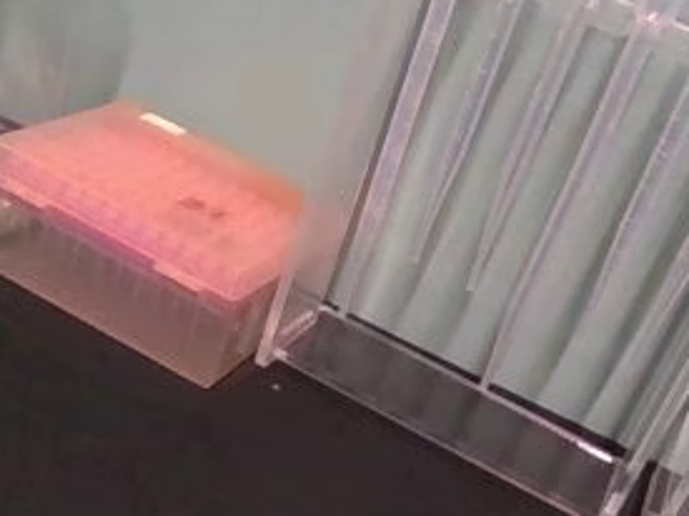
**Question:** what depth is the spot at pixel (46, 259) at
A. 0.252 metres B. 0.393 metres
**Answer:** B

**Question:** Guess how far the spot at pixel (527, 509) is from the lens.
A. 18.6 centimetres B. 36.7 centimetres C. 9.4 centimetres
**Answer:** B

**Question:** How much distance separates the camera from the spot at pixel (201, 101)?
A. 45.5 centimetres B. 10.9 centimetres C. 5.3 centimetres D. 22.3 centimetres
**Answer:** A

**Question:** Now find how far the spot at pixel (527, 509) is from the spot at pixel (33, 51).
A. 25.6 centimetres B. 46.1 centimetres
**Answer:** A

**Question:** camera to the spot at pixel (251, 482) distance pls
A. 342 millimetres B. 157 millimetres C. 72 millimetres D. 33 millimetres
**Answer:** A

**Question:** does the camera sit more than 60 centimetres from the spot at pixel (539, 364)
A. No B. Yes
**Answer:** A

